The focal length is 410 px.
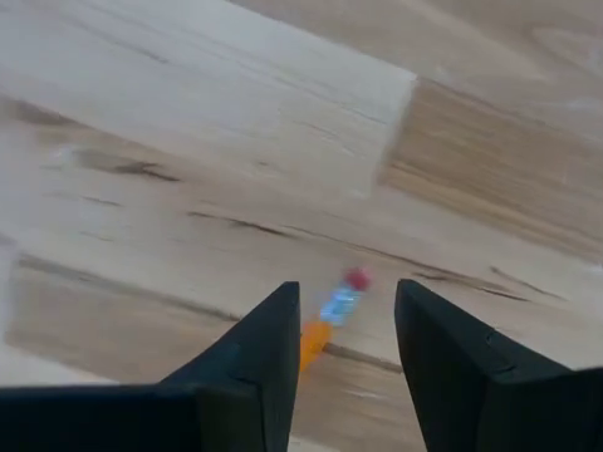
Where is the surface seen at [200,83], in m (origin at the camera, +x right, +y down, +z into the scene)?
(-0.028, -0.040, 0.115)

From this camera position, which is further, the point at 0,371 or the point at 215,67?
the point at 0,371

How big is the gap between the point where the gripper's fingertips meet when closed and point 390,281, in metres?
0.027

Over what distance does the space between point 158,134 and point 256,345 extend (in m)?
0.077

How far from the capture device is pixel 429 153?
11.7cm

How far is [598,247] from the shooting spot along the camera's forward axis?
0.404ft

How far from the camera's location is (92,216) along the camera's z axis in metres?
0.130

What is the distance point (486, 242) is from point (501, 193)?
1.6 centimetres

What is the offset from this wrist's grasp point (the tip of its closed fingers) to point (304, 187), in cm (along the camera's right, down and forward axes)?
(-1.1, -3.1, 1.4)

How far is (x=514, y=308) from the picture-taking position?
0.131 meters

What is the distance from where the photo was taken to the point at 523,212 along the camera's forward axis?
0.121m

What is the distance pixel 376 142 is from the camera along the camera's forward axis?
0.384ft

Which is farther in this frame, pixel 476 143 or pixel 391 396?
pixel 391 396

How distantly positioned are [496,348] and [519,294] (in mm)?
75

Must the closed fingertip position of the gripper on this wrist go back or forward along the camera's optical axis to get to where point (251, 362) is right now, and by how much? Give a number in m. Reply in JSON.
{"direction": "back", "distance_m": 0.045}

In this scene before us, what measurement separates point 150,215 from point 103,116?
3.2 centimetres

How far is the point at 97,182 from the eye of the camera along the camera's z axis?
0.413ft

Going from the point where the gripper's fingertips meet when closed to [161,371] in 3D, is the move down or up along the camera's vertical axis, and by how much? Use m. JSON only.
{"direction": "down", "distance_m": 0.033}

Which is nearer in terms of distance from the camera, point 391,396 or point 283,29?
point 283,29

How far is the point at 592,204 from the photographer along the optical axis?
0.119m

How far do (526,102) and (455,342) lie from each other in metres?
0.078

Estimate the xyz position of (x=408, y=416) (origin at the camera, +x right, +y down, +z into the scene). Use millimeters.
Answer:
(39, 70, 148)

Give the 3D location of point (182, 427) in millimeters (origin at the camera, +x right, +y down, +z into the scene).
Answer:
(-10, 18, 36)

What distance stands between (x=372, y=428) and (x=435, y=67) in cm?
12.6

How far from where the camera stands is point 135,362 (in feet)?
0.482
